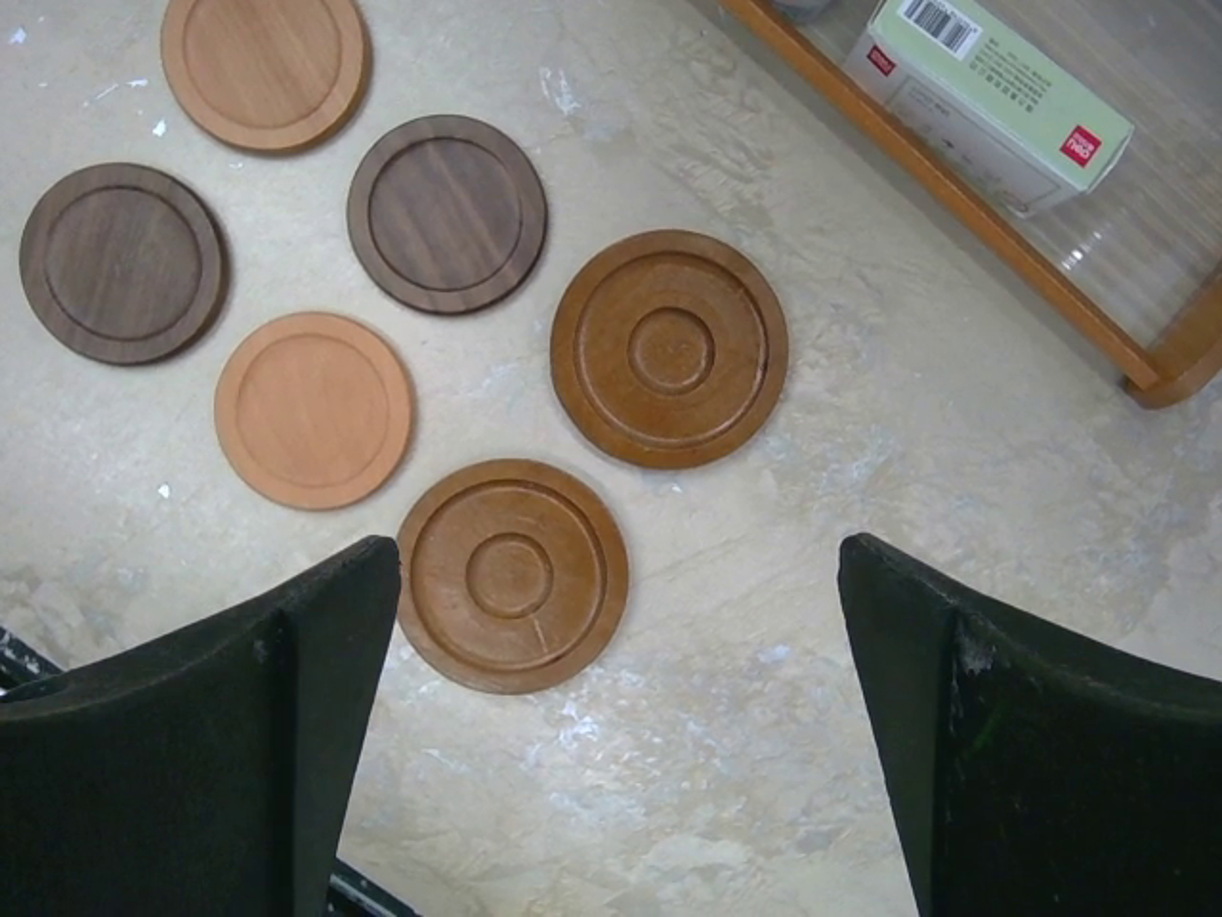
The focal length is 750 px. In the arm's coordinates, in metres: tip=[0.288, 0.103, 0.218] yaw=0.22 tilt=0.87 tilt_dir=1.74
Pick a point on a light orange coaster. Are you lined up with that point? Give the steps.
Light orange coaster: at (312, 392)
Where the gripper would land if lowered straight down: (600, 491)
Gap right in the picture: about -0.131 m
Gap up in the picture: about 0.047 m
Picture right, in the arm's axes = (cos(yaw), sin(yaw)) = (cos(0.22), sin(0.22)) = (0.976, 0.218)
Picture up, in the arm's axes = (-sin(yaw), cos(yaw)) = (-0.218, 0.976)
Move = gap right * picture right + gap up * picture up = -0.131 * (0.976, 0.218) + 0.047 * (-0.218, 0.976) = (-0.138, 0.017) m
Target = tip + move = (0.288, 0.103) + (-0.138, 0.017) = (0.150, 0.120) m
Length of the move = sqrt((-0.138)^2 + 0.017^2) = 0.139 m
Lined up (within 0.02 m)? 0.139 >= 0.02, so no
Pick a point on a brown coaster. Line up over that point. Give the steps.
Brown coaster: at (510, 549)
Where the gripper would land if lowered straight down: (600, 491)
Gap right in the picture: about -0.042 m
Gap up in the picture: about -0.027 m
Picture right, in the arm's axes = (cos(yaw), sin(yaw)) = (cos(0.22), sin(0.22)) = (0.976, 0.218)
Picture up, in the arm's axes = (-sin(yaw), cos(yaw)) = (-0.218, 0.976)
Move = gap right * picture right + gap up * picture up = -0.042 * (0.976, 0.218) + (-0.027) * (-0.218, 0.976) = (-0.035, -0.036) m
Target = tip + move = (0.288, 0.103) + (-0.035, -0.036) = (0.253, 0.067) m
Length of the move = sqrt((-0.035)^2 + (-0.036)^2) = 0.050 m
Lined up before moving (within 0.02 m)? 0.050 >= 0.02, so no
